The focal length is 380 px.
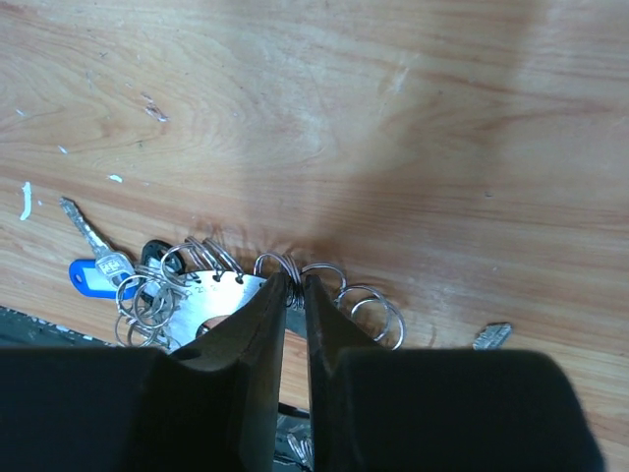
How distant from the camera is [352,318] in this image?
0.530ft

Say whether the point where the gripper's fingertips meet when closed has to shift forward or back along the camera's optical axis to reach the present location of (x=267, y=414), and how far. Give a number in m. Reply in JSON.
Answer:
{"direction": "back", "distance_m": 0.056}

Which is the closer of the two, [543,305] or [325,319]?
[325,319]

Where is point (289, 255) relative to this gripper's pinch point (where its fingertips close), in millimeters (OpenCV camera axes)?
(-2, -11, 4)

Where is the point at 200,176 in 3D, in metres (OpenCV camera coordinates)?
(-0.043, -0.022, 0.146)

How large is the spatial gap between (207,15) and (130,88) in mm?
43

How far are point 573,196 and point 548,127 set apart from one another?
0.071ft

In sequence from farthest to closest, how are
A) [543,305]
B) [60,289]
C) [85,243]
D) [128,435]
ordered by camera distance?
[60,289]
[85,243]
[543,305]
[128,435]

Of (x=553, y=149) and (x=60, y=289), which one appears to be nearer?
(x=553, y=149)

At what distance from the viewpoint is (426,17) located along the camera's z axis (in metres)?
0.093

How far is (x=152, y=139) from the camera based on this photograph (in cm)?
14.3

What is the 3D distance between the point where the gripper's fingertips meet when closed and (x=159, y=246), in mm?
69

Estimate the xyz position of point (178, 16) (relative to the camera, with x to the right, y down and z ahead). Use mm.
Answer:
(-40, -65, 113)

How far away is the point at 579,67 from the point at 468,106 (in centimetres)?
2.5

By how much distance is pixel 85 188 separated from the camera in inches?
6.77

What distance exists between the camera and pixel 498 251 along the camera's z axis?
4.81 inches

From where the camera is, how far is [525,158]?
10.4cm

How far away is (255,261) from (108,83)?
0.086 meters

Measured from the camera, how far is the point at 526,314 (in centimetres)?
13.2

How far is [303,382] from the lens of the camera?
20.5cm

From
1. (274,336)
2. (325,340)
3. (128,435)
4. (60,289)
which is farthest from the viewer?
(60,289)

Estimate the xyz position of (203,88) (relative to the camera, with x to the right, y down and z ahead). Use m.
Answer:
(-0.035, -0.047, 0.124)

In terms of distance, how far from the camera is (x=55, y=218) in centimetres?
19.4

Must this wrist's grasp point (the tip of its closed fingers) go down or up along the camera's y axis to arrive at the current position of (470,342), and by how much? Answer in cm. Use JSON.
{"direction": "down", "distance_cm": 2.3}

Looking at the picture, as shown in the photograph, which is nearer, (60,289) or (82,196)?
(82,196)

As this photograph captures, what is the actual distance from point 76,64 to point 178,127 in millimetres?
43

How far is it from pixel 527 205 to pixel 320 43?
0.075 meters
